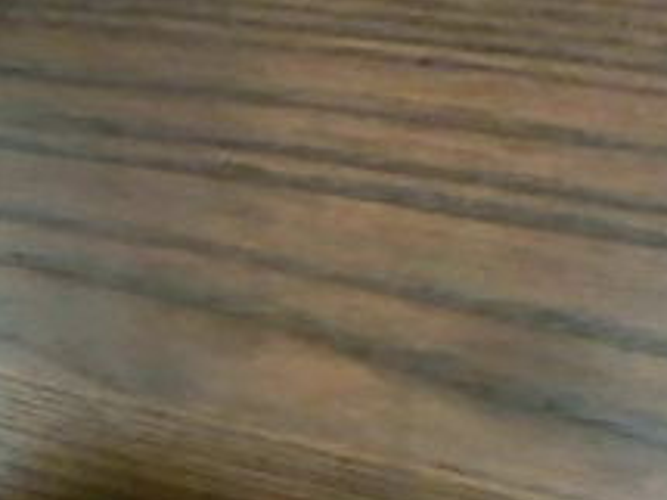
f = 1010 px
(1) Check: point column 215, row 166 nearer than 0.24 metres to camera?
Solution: Yes
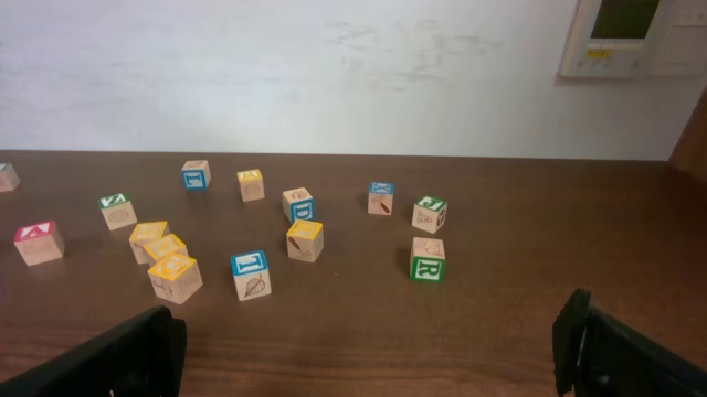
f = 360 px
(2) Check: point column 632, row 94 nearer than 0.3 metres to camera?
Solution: No
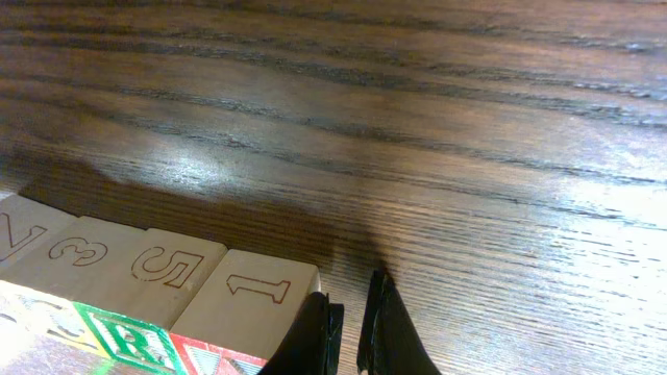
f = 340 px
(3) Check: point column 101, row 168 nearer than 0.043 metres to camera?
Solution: No
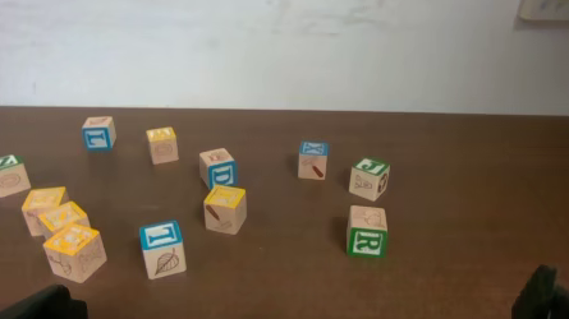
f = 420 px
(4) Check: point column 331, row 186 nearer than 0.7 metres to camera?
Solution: Yes
